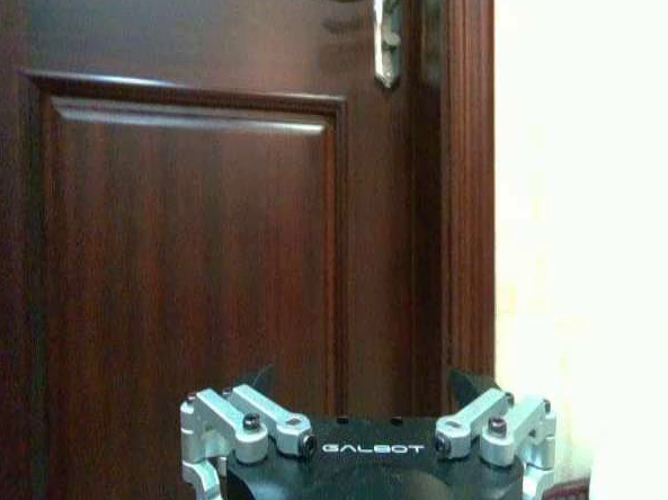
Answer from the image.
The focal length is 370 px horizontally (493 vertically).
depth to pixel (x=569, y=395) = 561 millimeters.
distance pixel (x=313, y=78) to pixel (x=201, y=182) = 209 millimeters.
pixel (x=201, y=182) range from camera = 533 millimeters.
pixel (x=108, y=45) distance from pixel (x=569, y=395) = 782 millimeters.
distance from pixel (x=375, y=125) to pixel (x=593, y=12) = 375 millimeters.
